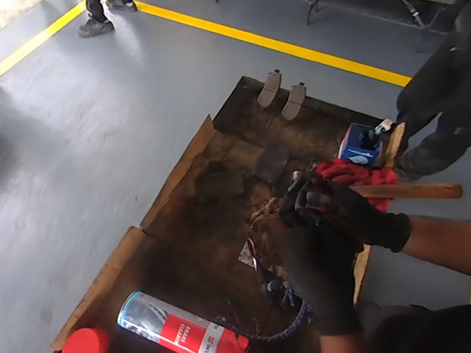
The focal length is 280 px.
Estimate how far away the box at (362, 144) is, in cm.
69.4
